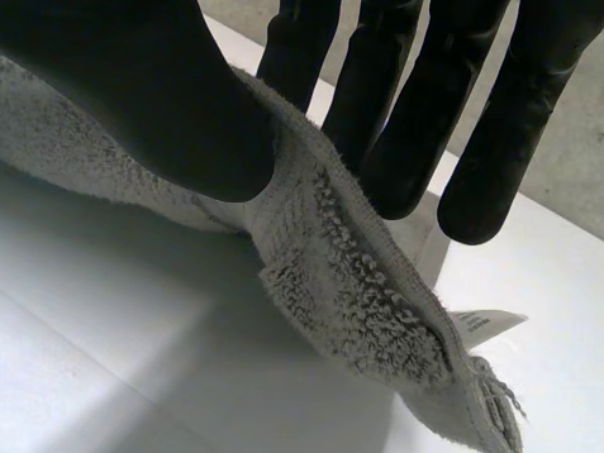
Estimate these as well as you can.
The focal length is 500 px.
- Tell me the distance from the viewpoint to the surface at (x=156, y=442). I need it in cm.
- Roughly 18.0 centimetres
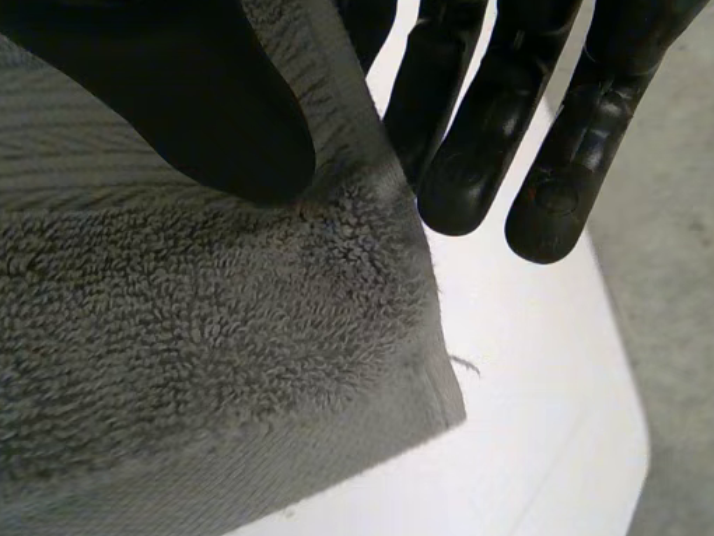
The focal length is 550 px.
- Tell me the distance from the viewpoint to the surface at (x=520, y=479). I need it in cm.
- Roughly 37.3 centimetres
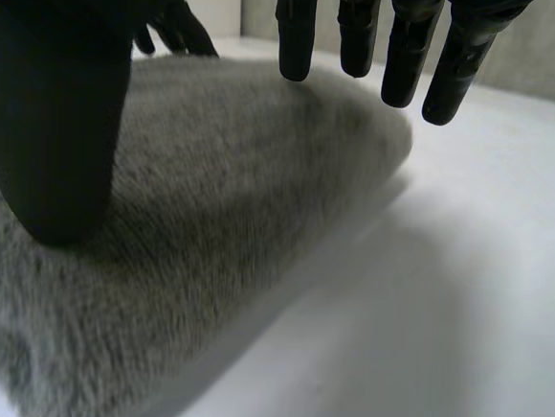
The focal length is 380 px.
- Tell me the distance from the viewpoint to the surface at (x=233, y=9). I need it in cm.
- Roughly 87.8 centimetres
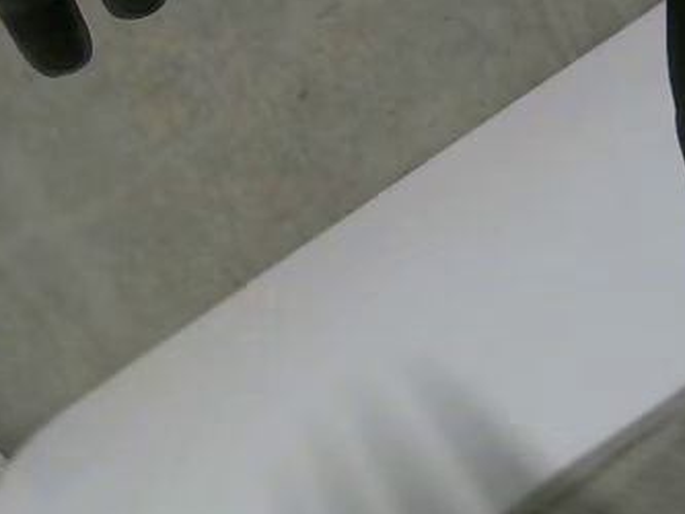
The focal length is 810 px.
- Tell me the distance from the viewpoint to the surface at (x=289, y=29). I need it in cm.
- Roughly 62.1 centimetres
